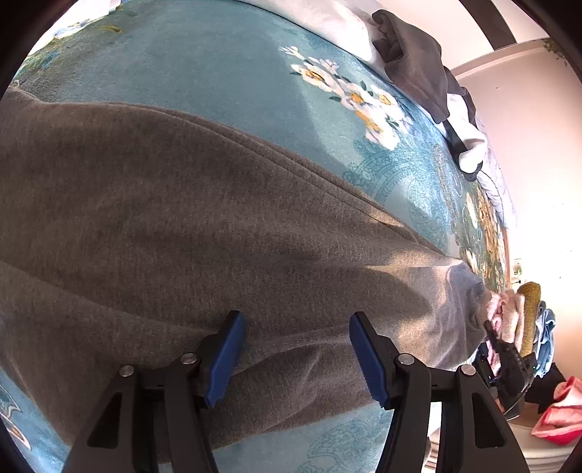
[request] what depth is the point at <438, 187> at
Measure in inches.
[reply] Somewhere near 11 in.
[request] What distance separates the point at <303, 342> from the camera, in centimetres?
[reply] 13 cm, roughly.
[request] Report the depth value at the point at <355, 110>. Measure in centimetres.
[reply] Close to 21 cm.
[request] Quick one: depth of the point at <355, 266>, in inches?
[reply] Close to 6 in.
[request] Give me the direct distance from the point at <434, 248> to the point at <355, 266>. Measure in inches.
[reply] Straight line: 6 in.
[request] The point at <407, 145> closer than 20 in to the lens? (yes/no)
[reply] yes
